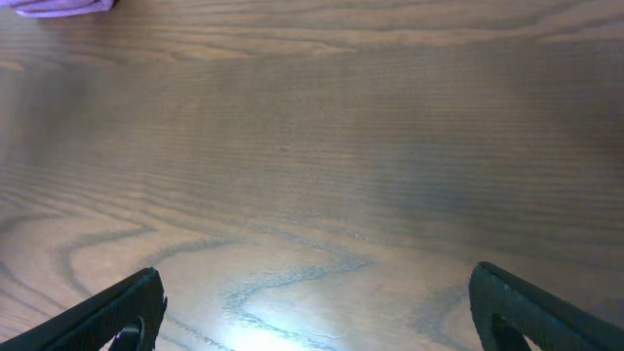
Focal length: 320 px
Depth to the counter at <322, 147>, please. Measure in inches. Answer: About 10.3 in.
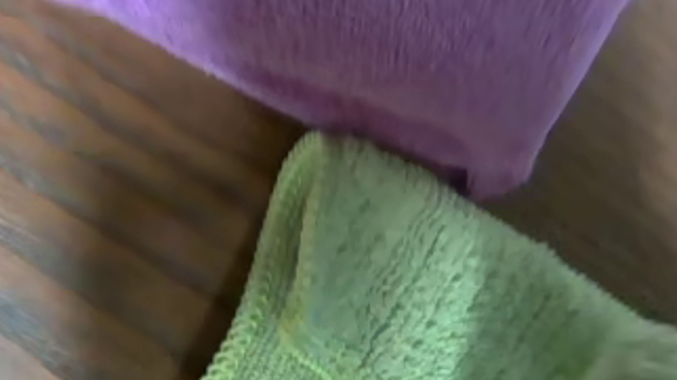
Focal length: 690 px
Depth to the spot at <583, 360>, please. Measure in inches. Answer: About 6.4 in.
